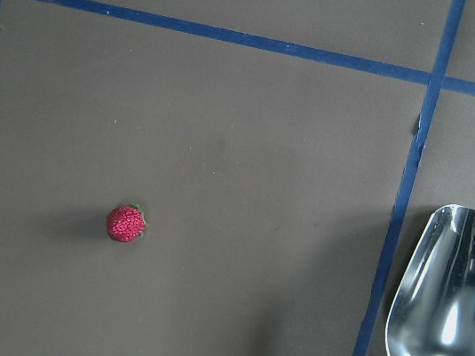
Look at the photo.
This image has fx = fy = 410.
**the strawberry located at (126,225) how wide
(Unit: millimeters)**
about 32 mm

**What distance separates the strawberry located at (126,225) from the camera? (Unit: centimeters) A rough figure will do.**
about 35 cm

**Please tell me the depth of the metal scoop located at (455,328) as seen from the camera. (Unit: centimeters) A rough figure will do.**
about 31 cm

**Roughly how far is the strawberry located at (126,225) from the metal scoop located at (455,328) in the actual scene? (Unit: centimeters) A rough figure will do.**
about 28 cm

